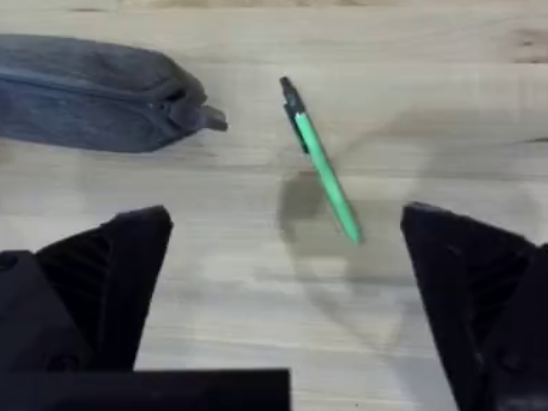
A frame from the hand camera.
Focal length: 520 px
the surface at (185, 251) camera range: 17.5in
the surface at (528, 211) depth estimate: 15.6in
measured depth of the surface at (374, 37): 15.9in
the surface at (426, 135) distance from lens: 15.9in
camera depth of the surface at (210, 311): 17.5in
the surface at (9, 168) z distance from camera: 18.2in
the surface at (283, 130) depth estimate: 16.6in
